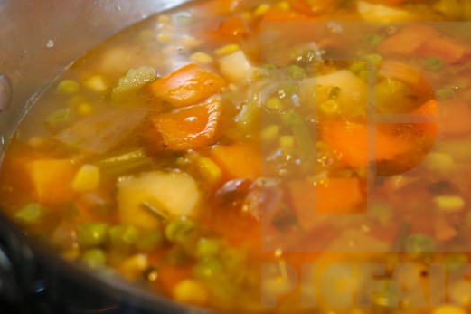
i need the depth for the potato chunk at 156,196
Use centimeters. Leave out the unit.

40.8

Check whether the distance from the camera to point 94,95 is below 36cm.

no

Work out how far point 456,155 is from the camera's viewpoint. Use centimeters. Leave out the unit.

43.1

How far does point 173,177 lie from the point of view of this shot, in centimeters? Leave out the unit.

41.7

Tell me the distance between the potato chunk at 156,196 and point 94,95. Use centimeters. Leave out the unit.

7.8

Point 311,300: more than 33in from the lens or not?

no

